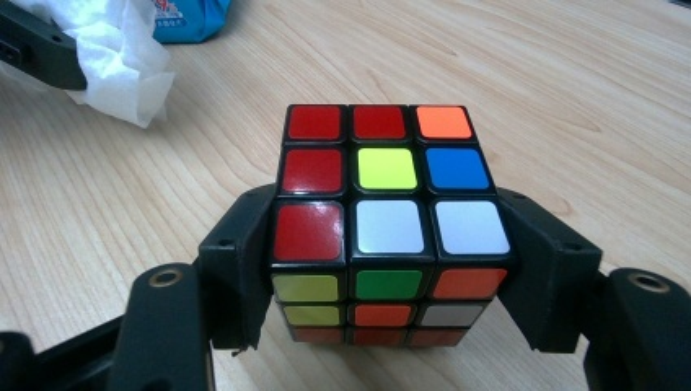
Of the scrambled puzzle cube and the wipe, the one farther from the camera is the wipe.
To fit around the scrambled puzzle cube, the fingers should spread 4.8 centimetres.
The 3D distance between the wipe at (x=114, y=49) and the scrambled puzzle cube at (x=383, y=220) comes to 14.3 centimetres.
